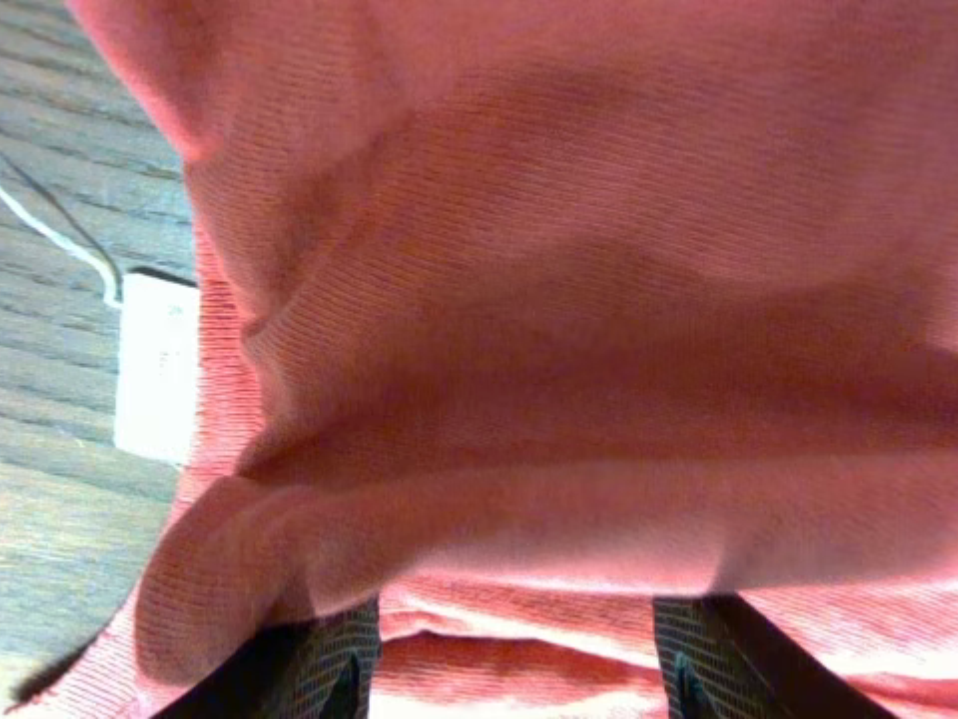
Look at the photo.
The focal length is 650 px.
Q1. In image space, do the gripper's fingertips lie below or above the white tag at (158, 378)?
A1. below

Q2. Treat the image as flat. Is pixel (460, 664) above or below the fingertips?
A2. below

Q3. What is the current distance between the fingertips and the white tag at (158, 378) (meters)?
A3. 0.060

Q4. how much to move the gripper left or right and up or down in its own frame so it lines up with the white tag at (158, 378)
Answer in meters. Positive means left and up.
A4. [0.051, 0.029]

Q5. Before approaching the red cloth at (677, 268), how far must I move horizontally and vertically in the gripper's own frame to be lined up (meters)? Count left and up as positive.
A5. [-0.022, 0.046]

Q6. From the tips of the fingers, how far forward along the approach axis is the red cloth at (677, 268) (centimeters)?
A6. 0.9

